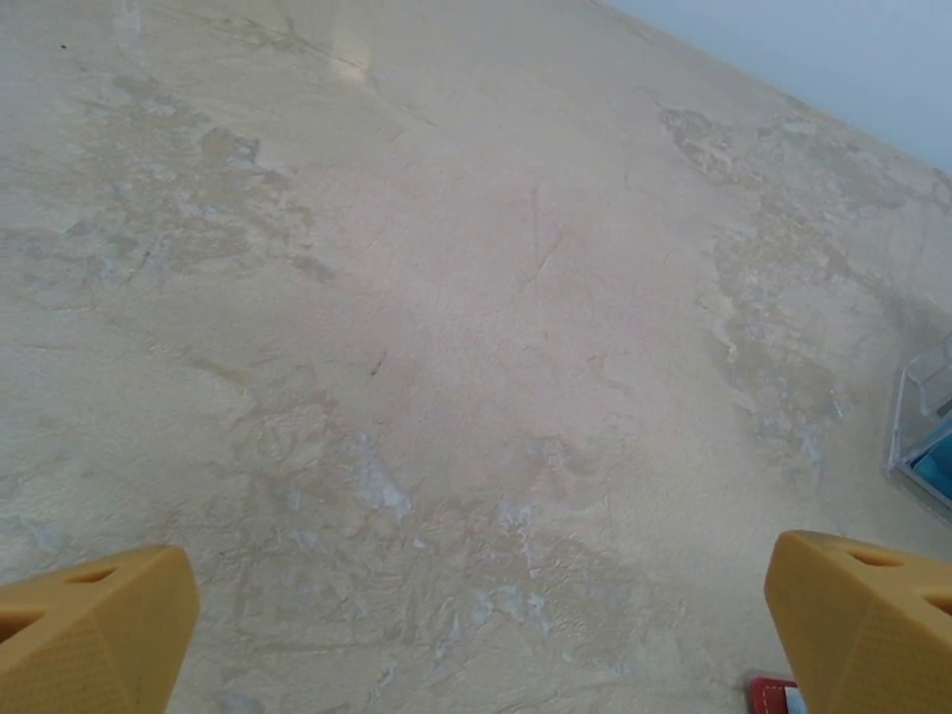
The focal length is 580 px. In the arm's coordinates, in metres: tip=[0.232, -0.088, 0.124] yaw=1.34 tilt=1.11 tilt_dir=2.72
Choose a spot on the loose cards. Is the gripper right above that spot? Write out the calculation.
Loose cards: pixel (937, 470)
Where the gripper would land: (343, 656)
Offset right in the picture ~ 0.292 m
Offset up in the picture ~ 0.099 m
Picture right, in the arm's axes = (cos(yaw), sin(yaw)) = (cos(1.34), sin(1.34)) = (0.229, 0.973)
Picture up, in the arm's axes = (-sin(yaw), cos(yaw)) = (-0.973, 0.229)
Move = offset right * picture right + offset up * picture up = 0.292 * (0.229, 0.973) + 0.099 * (-0.973, 0.229) = (-0.029, 0.307) m
New position = tip + move = (0.232, -0.088) + (-0.029, 0.307) = (0.203, 0.219) m
Length of the move = sqrt((-0.029)**2 + 0.307**2) = 0.308 m
Lined up (within 0.02 m)? 0.308 >= 0.02, so no
